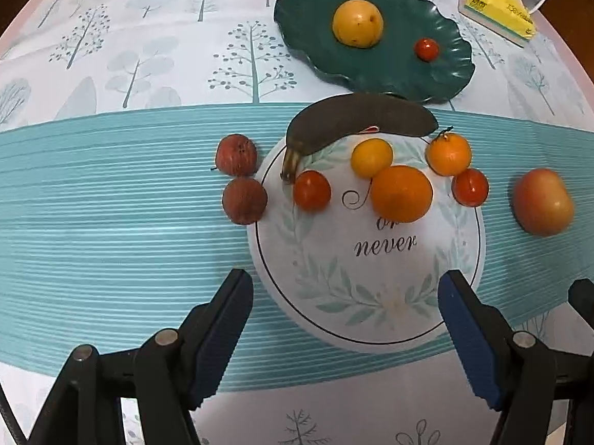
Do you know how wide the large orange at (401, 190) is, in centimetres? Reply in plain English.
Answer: The large orange at (401, 190) has a width of 5 centimeters.
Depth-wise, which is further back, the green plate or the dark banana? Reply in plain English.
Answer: Of the green plate and the dark banana, the one farther from the camera is the green plate.
